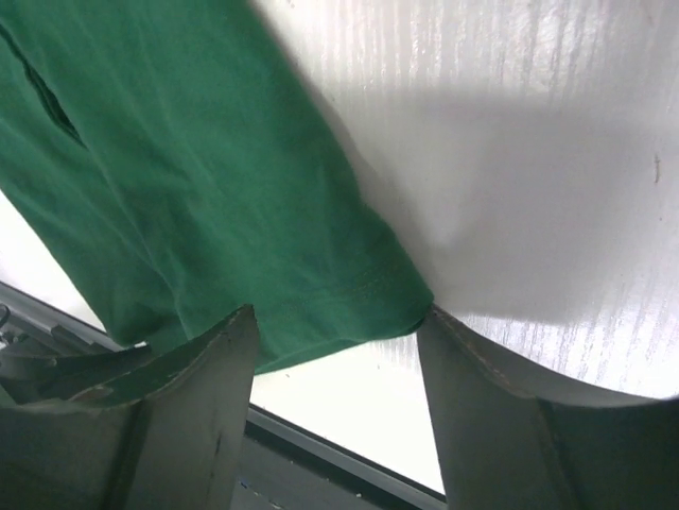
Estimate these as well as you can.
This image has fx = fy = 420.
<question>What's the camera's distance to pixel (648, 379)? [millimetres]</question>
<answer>116 millimetres</answer>
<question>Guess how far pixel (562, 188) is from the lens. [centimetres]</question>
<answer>10.4 centimetres</answer>
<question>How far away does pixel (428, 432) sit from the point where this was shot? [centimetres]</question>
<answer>18.0 centimetres</answer>
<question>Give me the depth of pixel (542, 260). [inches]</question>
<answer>4.5 inches</answer>
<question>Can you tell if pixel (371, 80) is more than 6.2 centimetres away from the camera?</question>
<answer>yes</answer>
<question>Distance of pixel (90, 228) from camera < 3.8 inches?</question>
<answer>no</answer>
